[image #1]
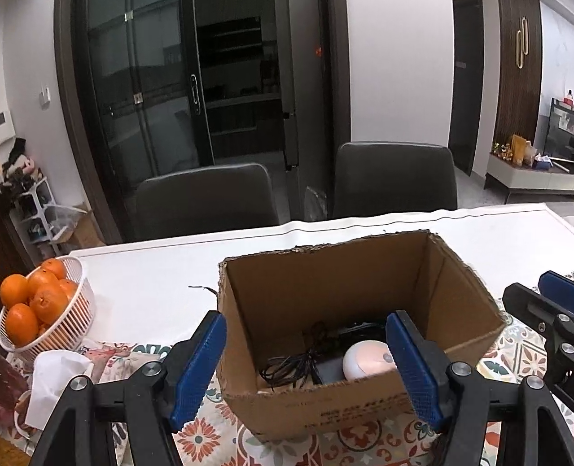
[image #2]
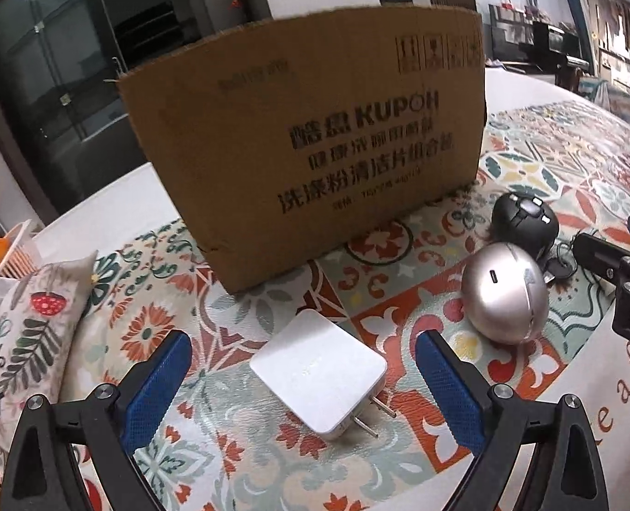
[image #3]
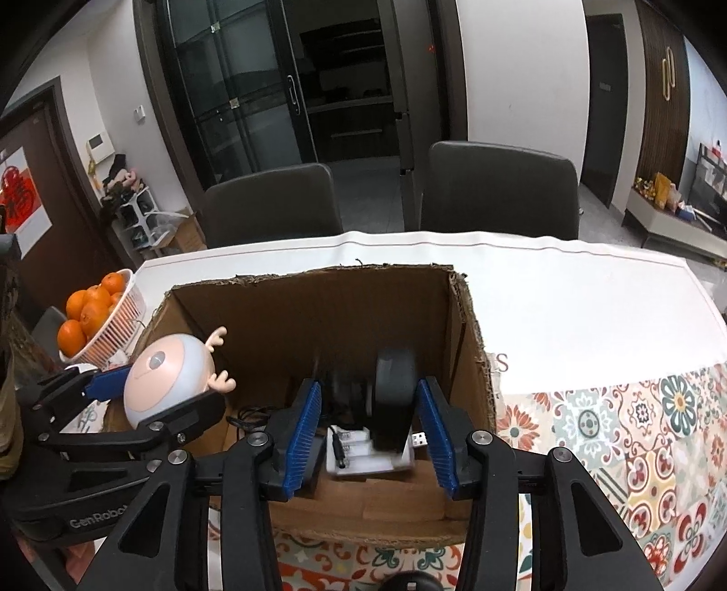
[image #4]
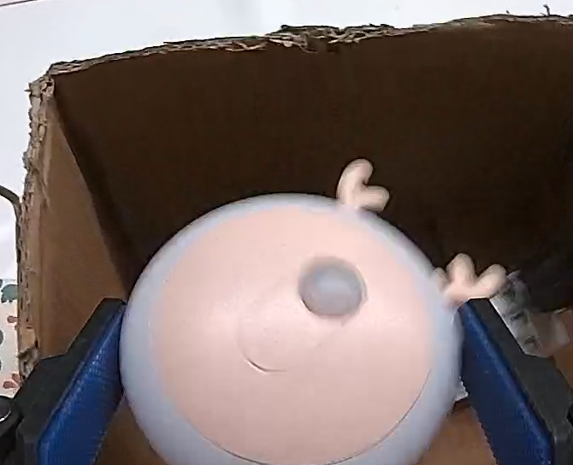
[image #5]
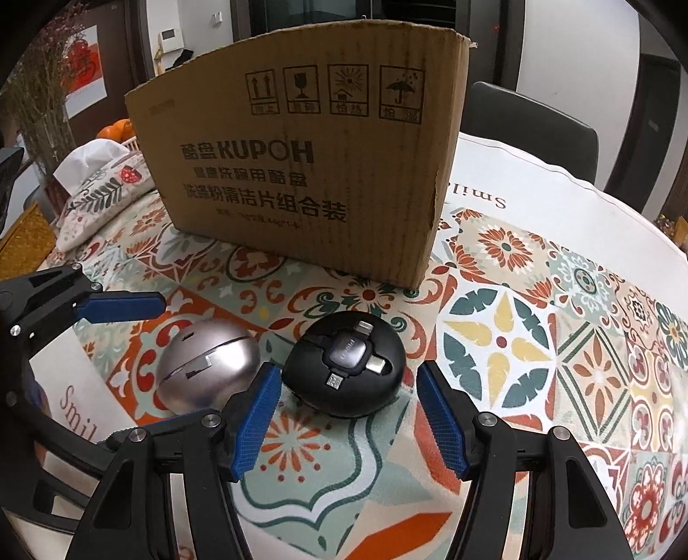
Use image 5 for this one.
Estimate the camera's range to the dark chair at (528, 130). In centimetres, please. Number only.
45.8
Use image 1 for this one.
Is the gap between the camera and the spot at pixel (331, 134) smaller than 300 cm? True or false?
true
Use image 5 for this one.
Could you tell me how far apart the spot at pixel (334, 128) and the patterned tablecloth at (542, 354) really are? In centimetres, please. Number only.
17.5
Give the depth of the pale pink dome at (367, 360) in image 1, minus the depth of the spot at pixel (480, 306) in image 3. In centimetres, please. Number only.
-7.6
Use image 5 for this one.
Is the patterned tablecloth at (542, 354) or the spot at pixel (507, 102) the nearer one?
patterned tablecloth at (542, 354)
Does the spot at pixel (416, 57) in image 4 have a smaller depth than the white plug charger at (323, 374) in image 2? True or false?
false
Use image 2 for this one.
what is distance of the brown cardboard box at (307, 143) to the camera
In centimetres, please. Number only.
13.4
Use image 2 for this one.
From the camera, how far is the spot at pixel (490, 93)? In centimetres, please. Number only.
41.3
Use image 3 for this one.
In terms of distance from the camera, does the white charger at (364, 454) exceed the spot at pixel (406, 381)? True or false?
true
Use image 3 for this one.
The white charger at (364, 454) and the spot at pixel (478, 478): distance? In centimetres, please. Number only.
16.5
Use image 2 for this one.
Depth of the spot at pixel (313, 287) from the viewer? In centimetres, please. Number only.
17.9
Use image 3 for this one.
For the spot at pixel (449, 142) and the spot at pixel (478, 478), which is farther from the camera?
spot at pixel (449, 142)
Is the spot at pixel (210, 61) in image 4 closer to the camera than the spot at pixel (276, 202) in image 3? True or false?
true
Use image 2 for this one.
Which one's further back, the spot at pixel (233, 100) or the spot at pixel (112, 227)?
spot at pixel (112, 227)
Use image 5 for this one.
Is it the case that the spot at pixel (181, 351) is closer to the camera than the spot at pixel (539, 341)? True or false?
true
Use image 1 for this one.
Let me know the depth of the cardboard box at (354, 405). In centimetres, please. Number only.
18.5
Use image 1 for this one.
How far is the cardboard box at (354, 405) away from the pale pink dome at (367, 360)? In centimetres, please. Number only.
7.7
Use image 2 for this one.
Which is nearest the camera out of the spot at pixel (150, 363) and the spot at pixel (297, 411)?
spot at pixel (150, 363)
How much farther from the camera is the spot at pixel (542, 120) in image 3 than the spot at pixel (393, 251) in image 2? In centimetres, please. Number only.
61.2
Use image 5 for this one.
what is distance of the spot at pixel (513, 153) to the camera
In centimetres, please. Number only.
36.8
